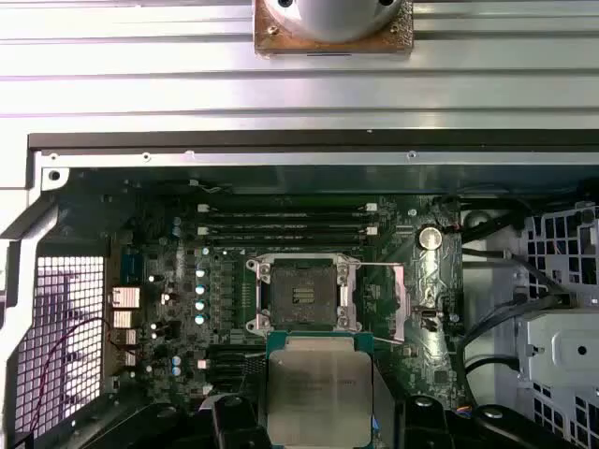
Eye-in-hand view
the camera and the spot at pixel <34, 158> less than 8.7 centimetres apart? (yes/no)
No

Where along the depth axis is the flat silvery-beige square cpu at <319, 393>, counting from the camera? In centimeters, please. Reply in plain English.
It's roughly 15.0 centimetres from the lens.

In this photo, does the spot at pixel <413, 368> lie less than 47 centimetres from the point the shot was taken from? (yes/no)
Yes

